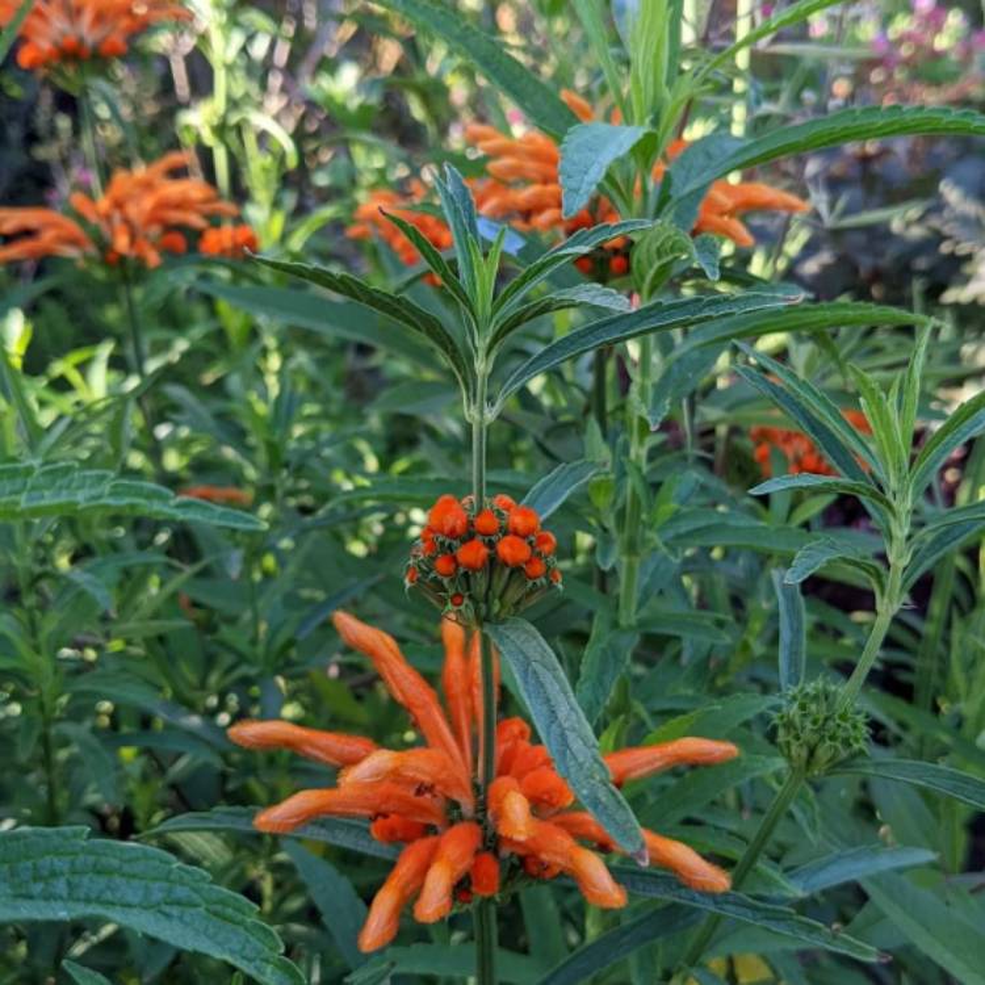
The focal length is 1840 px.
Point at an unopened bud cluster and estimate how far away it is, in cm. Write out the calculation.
Location: (483, 558)
Edge pixels: (411, 554), (556, 562)
Size in the image = sqrt((556 - 411)^2 + (562 - 554)^2) = 145 px
True size ≈ 3.1 cm
Depth = focal length * true size / size in the image = 1840 * 3.1 / 145 = 39.3 cm
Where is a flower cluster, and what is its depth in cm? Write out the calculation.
Location: (449, 793)
Edge pixels: (229, 734), (725, 872)
Size in the image = sqrt((725 - 229)^2 + (872 - 734)^2) = 515 px
True size ≈ 11.8 cm
Depth = focal length * true size / size in the image = 1840 * 11.8 / 515 = 42.2 cm
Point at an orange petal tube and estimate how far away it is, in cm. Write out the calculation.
Location: (350, 805)
Edge pixels: (254, 818), (439, 800)
Size in the image = sqrt((439 - 254)^2 + (818 - 800)^2) = 186 px
True size ≈ 4.2 cm
Depth = focal length * true size / size in the image = 1840 * 4.2 / 186 = 41.5 cm
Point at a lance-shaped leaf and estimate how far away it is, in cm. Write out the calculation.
Location: (636, 328)
Edge pixels: (507, 378), (799, 297)
Size in the image = sqrt((799 - 507)^2 + (378 - 297)^2) = 303 px
True size ≈ 6.2 cm
Depth = focal length * true size / size in the image = 1840 * 6.2 / 303 = 37.7 cm
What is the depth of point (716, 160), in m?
0.484
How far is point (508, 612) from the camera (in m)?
0.394
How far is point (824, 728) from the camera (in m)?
0.414
